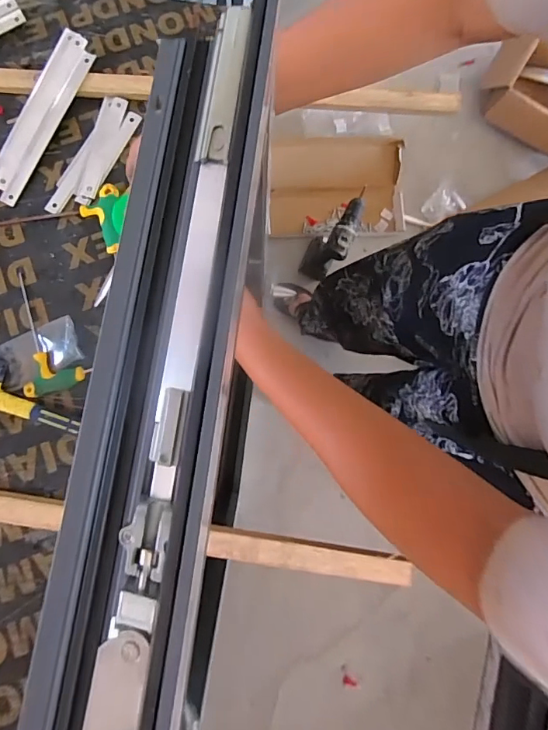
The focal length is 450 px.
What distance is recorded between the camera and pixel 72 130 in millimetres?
484

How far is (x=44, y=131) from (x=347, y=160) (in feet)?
3.591

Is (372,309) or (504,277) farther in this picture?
(372,309)

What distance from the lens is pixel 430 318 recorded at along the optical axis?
58.3cm

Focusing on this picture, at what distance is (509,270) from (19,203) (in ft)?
1.742

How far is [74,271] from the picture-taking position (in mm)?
492

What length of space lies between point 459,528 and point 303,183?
124.5cm

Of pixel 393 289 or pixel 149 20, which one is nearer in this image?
pixel 149 20

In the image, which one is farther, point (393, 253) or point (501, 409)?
point (393, 253)

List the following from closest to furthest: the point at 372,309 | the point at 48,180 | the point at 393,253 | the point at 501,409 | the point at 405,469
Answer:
the point at 405,469
the point at 501,409
the point at 48,180
the point at 393,253
the point at 372,309

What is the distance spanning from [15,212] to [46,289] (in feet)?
0.345

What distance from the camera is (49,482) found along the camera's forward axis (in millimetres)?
502

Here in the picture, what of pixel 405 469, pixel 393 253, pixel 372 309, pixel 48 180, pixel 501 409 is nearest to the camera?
pixel 405 469

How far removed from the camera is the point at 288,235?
1391 millimetres

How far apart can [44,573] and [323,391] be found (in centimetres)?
36.6

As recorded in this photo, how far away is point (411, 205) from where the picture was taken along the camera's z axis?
1.509 meters

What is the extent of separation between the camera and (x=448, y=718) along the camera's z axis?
1.595 meters

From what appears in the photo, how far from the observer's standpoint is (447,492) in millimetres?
359

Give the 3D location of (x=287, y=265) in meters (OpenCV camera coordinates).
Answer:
(0.032, -0.329, 1.375)

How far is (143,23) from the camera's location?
0.494m

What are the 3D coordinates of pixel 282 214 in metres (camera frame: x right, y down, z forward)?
(0.020, -0.506, 1.398)

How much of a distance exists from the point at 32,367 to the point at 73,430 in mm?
85

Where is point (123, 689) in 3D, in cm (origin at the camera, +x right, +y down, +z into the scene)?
(-5.5, 10.6, 17.9)
